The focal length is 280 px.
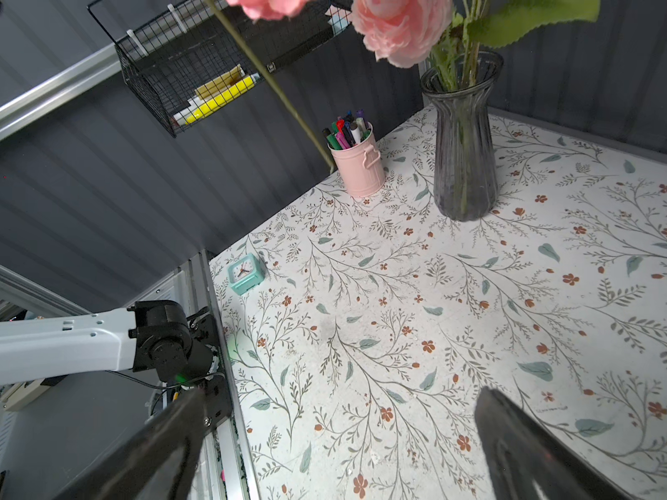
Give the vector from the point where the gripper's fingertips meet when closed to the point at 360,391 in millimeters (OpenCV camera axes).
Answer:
(32, 125, 278)

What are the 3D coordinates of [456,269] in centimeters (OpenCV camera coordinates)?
(19.0, 2.7, 42.4)

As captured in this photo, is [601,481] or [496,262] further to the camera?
[496,262]

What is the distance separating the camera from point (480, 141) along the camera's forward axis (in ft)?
1.229

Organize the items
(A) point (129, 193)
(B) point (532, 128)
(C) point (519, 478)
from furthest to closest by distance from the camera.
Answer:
(A) point (129, 193)
(B) point (532, 128)
(C) point (519, 478)

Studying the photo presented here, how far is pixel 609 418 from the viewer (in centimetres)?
26.8

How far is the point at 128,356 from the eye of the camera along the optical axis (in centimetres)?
36.5

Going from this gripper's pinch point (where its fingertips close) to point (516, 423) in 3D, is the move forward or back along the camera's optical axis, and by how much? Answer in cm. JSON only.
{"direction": "back", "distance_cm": 2.1}

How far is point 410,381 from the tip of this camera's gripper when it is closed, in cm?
29.7

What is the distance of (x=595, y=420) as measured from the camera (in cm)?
27.1

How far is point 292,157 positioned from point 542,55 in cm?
54.5

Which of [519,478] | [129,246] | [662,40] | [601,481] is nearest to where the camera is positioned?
[601,481]

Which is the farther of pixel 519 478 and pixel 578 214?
pixel 578 214

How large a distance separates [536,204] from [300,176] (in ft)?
1.705

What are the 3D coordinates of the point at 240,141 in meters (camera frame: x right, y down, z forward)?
(-0.205, -0.225, 0.627)

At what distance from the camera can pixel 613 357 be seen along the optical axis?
0.292 m

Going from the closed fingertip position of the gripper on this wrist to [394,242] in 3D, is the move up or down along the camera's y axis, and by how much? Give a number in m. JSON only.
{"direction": "up", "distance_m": 0.063}

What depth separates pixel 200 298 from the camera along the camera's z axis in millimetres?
607

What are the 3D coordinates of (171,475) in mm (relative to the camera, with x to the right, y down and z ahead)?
(-46, 60, 83)

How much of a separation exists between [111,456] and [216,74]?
0.590 metres

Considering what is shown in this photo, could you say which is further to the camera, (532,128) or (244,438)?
(532,128)

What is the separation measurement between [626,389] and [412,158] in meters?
0.491

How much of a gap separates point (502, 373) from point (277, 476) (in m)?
0.298

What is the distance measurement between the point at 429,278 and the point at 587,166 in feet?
1.039

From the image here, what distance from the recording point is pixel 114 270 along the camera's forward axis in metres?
0.649

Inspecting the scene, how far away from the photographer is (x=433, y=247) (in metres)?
0.463

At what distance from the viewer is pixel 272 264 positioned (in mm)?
588
